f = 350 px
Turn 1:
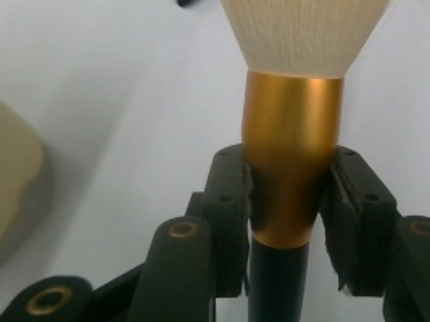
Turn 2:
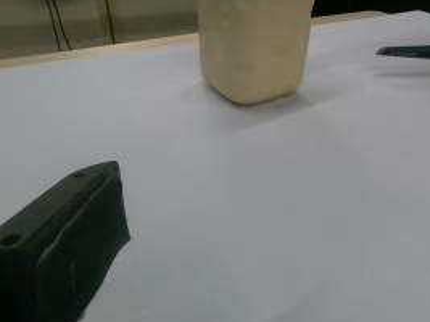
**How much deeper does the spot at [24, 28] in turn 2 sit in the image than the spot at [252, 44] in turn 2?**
100.6 centimeters.

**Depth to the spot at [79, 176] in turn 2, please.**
8.8 centimeters.

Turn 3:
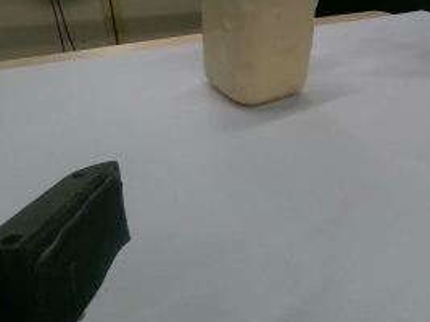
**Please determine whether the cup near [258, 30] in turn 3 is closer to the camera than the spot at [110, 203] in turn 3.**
No.

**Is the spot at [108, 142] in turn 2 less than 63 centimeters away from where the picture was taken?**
Yes.

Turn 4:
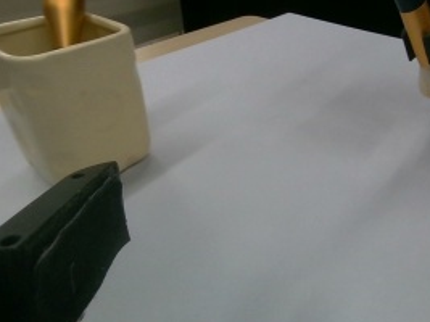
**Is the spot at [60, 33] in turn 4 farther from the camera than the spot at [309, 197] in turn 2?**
Yes.

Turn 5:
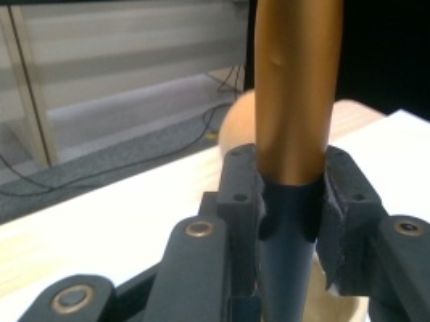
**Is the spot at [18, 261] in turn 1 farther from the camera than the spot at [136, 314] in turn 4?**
No.

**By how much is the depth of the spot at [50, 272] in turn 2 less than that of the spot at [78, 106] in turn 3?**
25.1 centimeters.

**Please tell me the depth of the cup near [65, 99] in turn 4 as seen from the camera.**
22.6 centimeters.

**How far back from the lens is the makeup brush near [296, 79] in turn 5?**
7.2 centimeters.

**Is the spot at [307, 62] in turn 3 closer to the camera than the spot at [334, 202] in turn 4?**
No.

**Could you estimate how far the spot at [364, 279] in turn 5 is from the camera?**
7.4 centimeters.

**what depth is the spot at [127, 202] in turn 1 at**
17.2 centimeters.

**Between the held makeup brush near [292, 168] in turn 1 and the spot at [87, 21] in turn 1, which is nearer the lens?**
The held makeup brush near [292, 168] in turn 1.

